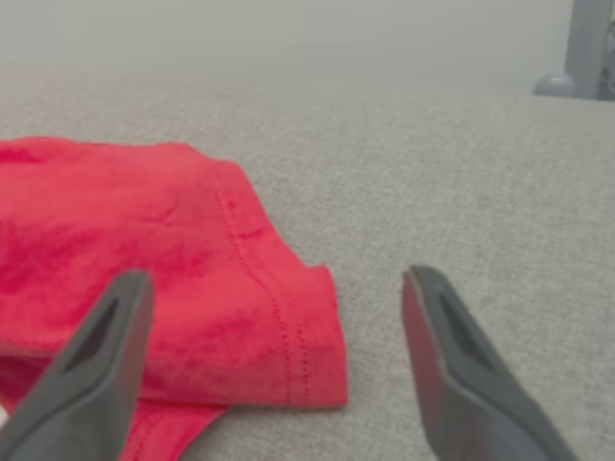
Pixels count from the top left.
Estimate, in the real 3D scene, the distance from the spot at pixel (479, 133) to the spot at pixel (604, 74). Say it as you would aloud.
Three hundred ninety-four millimetres.
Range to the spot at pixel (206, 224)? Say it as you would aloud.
Two hundred ten millimetres.
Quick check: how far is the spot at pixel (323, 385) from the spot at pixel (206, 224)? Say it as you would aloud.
Sixty-eight millimetres.
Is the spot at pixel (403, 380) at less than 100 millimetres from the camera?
No.
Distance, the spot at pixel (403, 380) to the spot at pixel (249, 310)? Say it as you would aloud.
Fifty-two millimetres.
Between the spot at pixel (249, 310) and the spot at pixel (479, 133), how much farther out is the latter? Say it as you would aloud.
One hundred thirty-five millimetres.
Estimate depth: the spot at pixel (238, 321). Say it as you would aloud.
One hundred eighty millimetres.
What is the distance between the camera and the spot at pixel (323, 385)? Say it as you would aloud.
One hundred eighty-one millimetres.
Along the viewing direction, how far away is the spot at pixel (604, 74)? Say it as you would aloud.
Six hundred thirty-four millimetres.
